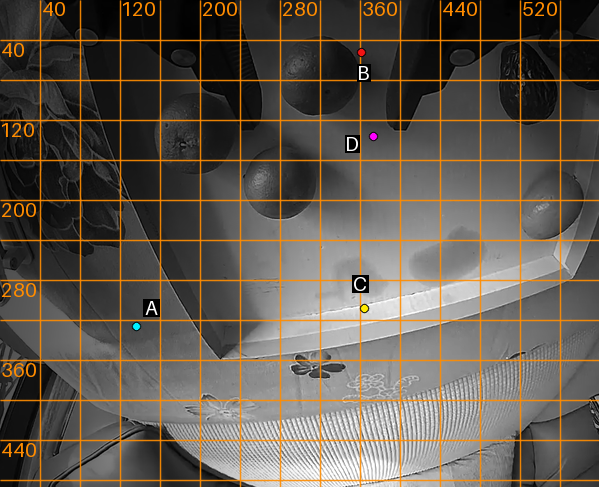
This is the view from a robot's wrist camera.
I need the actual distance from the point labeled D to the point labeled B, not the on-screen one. ~0.047 m
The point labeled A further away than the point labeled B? yes
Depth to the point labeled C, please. ~0.247 m
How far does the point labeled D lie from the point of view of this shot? ~0.173 m
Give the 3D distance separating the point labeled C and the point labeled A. ~0.185 m
